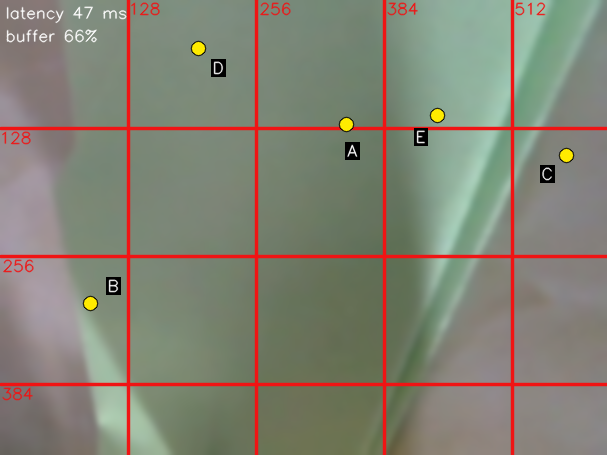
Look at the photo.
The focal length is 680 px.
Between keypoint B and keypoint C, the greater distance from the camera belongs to keypoint B.
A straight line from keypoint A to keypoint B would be 2.0 inches long.
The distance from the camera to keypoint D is 3.0 inches.
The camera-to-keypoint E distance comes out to 2.5 inches.
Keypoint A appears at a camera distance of 2.7 inches.
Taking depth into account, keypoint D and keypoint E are 1.1 inches apart.
